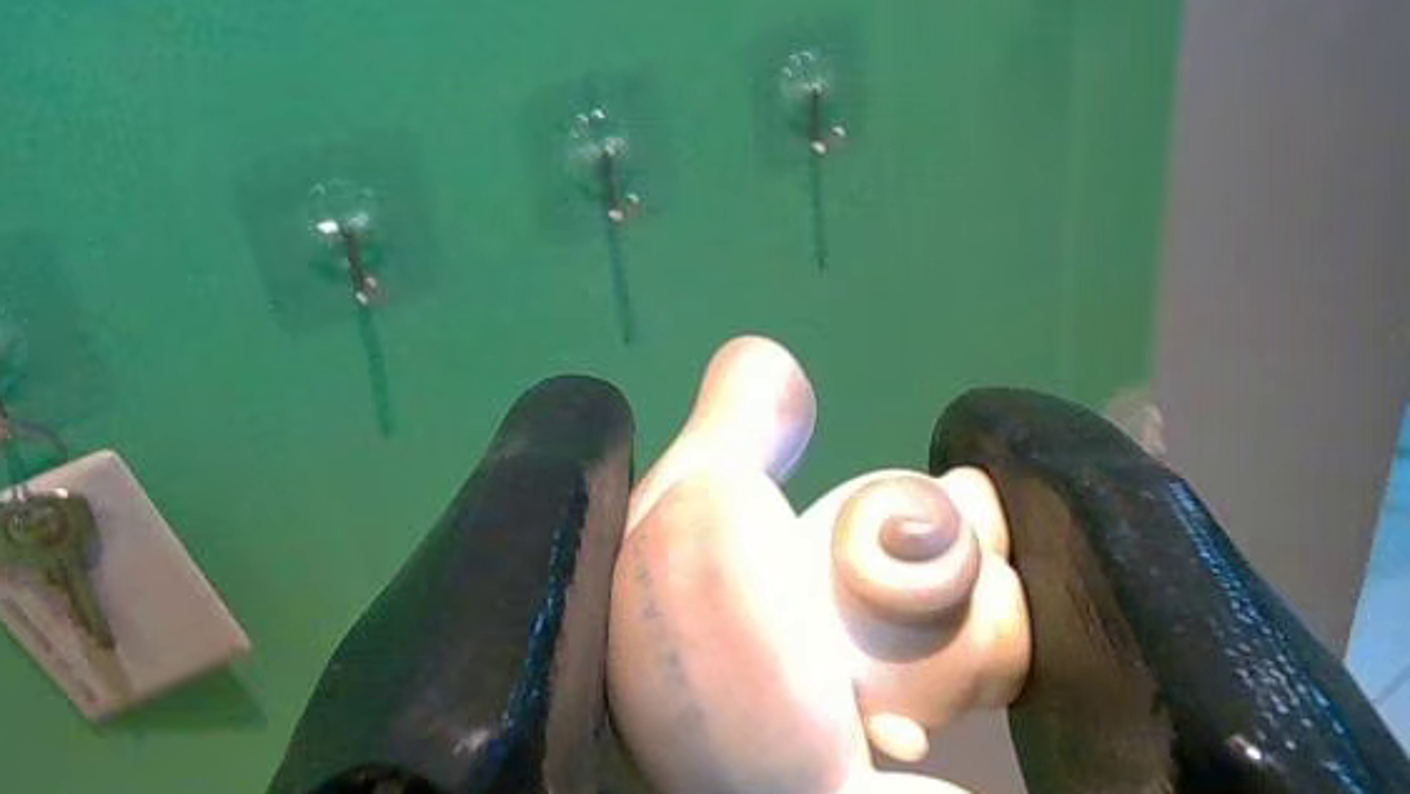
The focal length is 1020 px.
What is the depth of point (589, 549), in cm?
7.6
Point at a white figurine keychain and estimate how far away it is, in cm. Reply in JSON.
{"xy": [785, 644], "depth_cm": 7.5}
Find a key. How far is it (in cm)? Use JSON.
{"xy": [43, 532], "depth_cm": 27.2}
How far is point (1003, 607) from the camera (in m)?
0.082
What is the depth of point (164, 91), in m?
0.268
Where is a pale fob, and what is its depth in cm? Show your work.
Pixel: (166, 627)
Endpoints: (15, 638), (170, 528)
Size in the image = √((170 - 15)² + (638 - 528)²) = 190 px
Real size ≈ 5.0 cm
Depth = focal length × real size / size in the image = 1020 × 5.0 / 190 = 26.8 cm
